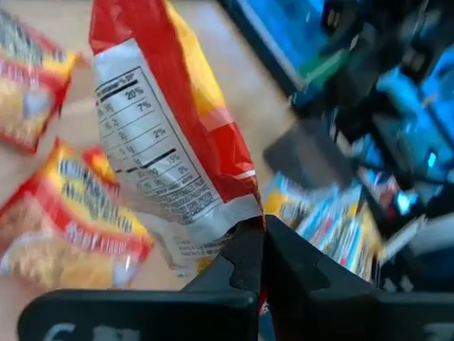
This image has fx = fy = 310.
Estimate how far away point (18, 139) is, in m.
0.270
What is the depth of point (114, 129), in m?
0.096
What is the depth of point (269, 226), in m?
0.095
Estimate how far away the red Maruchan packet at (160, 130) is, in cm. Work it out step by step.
Real size ≈ 4.1 cm
Opposite edges: (108, 154), (224, 102)
Size in the image = √((224 − 108)² + (154 − 102)²) = 127 px
Depth = focal length × real size / size in the image = 310 × 4.1 / 127 = 10.0 cm
